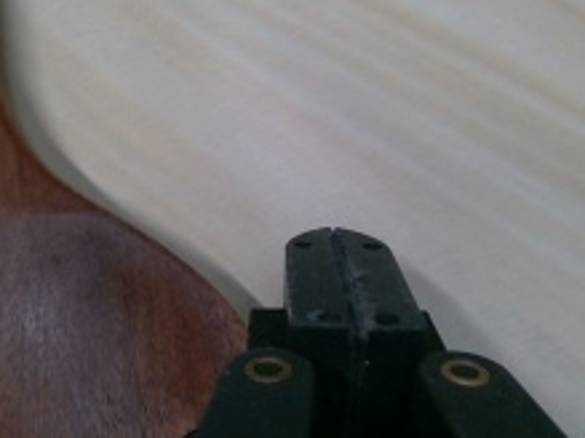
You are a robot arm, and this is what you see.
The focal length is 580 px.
The range from the camera to the spot at pixel 166,78 is 0.136 m.
The z-distance from the camera to the spot at pixel 514,206 is 0.124 m.
Of the spot at pixel 540,399 and the spot at pixel 86,52, the shallower in depth is the spot at pixel 540,399.
The spot at pixel 418,196 lies at roughly 0.125 m from the camera.
Looking through the camera, the spot at pixel 201,164 is about 0.127 m away.
In camera coordinates, the spot at pixel 572,404 has a depth of 0.108 m.
